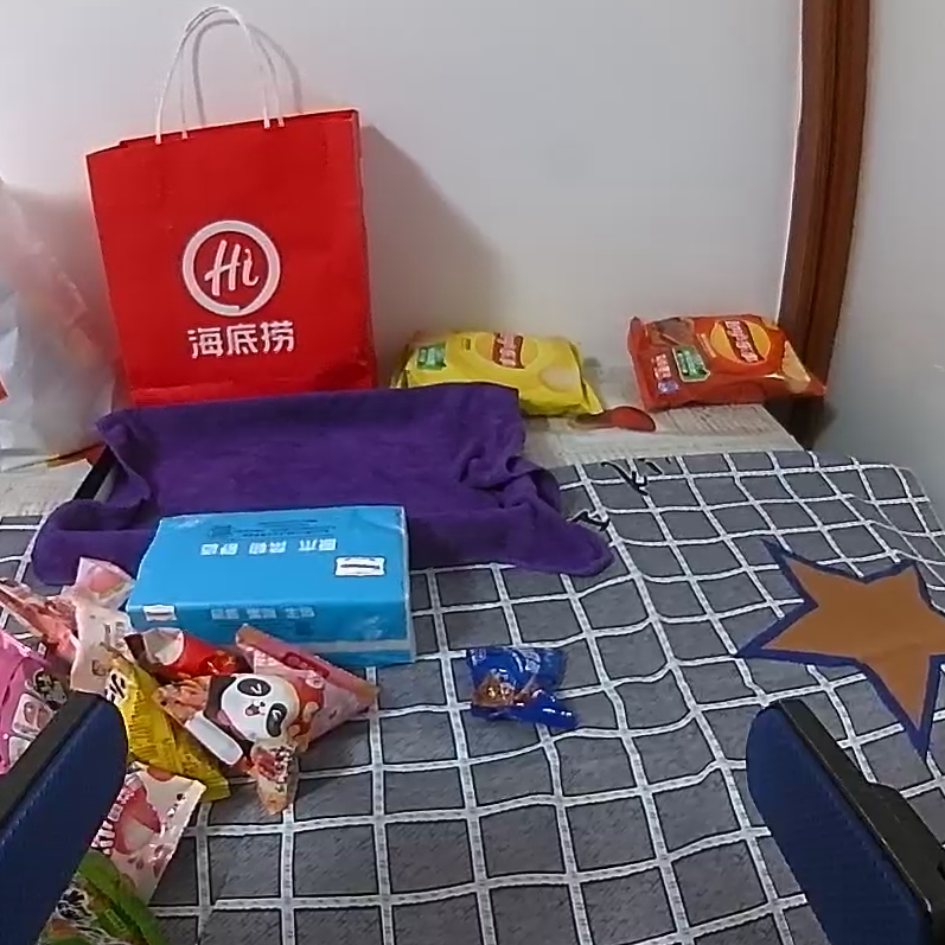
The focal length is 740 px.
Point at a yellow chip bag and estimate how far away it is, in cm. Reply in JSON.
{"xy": [500, 368], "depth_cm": 66.7}
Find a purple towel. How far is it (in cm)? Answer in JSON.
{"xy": [329, 457], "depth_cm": 59.9}
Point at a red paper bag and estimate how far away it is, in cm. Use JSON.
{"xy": [234, 267], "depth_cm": 57.7}
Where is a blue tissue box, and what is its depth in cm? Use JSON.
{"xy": [275, 581], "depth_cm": 38.6}
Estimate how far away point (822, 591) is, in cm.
43.8
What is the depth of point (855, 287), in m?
0.659
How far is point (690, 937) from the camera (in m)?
0.256
